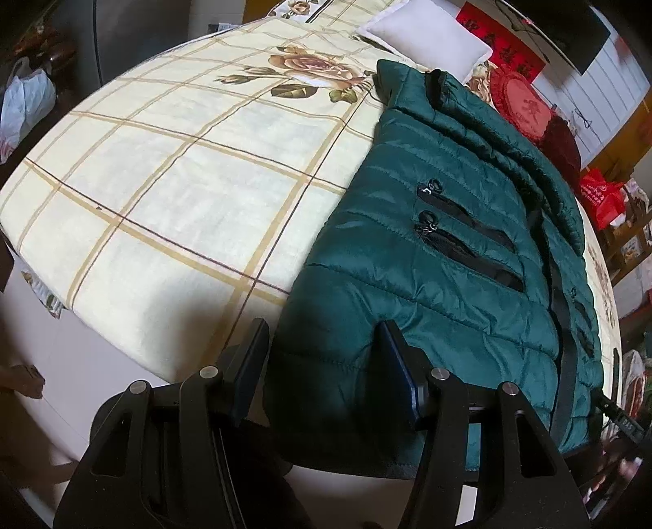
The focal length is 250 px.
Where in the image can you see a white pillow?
(428, 36)

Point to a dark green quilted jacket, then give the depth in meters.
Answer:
[448,285], 0.136 meters

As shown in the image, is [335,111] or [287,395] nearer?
[287,395]

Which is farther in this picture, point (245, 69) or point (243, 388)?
point (245, 69)

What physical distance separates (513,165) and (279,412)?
373 millimetres

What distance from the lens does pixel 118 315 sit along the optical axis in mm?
109

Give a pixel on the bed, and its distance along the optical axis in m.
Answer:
(163, 182), 0.154 m

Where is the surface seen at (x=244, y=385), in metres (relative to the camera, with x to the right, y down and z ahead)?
(-0.027, 0.041, 0.077)

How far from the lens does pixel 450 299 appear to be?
13.2 centimetres

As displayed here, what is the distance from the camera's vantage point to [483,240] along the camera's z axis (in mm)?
172

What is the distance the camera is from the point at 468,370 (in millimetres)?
114

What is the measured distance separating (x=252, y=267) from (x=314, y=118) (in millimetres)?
181

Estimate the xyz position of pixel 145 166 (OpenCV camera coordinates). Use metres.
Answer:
(-0.144, -0.082, 0.156)

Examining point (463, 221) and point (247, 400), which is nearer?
point (247, 400)

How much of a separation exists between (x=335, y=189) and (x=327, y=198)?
0.013 meters

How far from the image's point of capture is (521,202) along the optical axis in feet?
0.801

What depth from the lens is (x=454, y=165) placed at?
21.6cm

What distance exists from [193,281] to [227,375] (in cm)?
7.6

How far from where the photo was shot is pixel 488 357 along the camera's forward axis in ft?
0.392

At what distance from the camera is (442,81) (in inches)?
9.50
